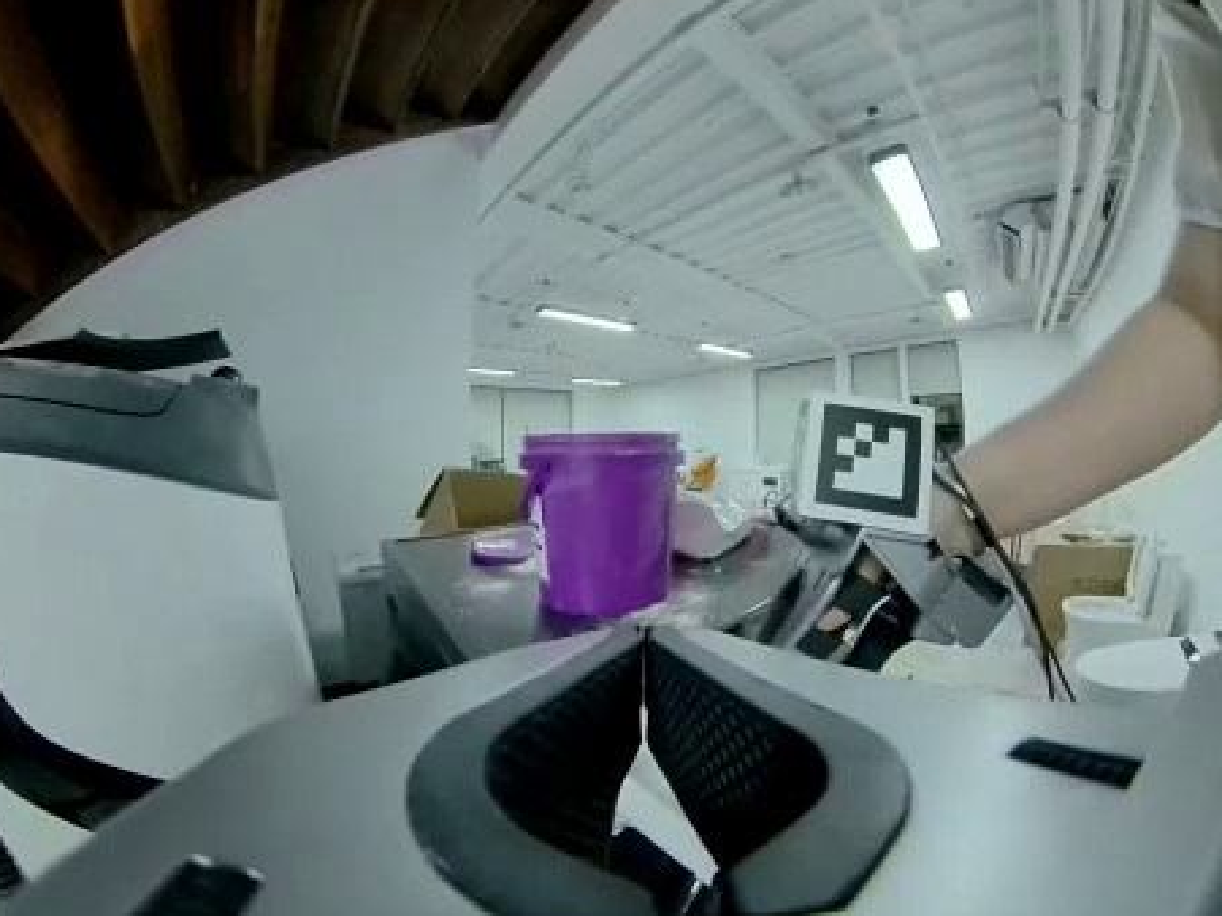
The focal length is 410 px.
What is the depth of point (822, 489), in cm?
17.9
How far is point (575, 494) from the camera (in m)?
0.347
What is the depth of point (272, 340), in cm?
114.6
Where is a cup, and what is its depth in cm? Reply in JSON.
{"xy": [600, 518], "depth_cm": 34.7}
